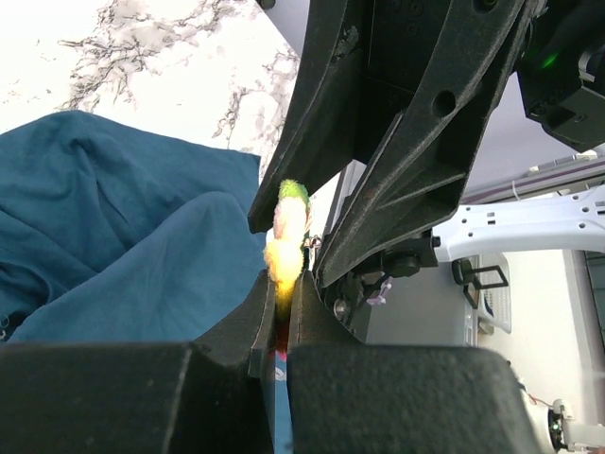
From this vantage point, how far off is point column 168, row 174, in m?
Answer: 0.363 m.
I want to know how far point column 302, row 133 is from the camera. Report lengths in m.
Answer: 0.159 m.
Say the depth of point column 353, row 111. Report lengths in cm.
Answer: 18.3 cm.
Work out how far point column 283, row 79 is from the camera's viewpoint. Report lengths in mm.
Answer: 546 mm.
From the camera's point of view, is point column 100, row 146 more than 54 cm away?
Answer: No.
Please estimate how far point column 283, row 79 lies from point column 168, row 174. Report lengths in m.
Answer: 0.269 m.
